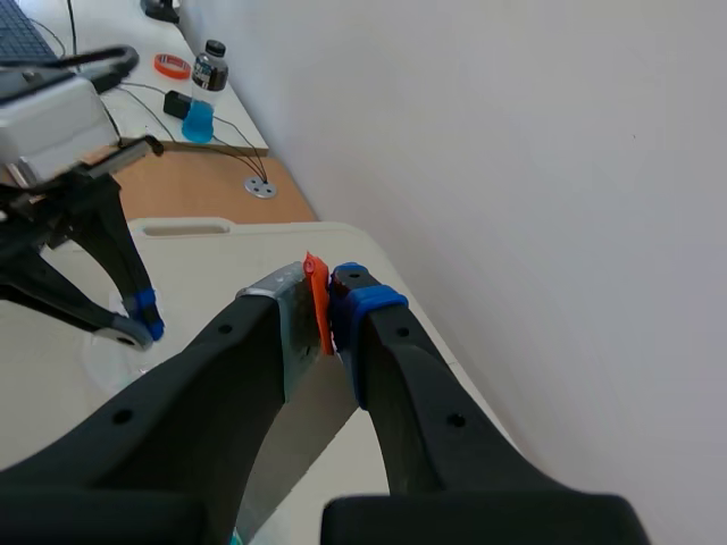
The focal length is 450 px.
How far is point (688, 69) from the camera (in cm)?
47.5
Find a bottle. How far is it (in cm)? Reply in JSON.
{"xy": [210, 70], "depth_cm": 90.4}
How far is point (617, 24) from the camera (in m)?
0.520
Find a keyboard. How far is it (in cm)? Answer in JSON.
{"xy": [21, 42], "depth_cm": 95.2}
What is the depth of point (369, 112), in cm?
85.8
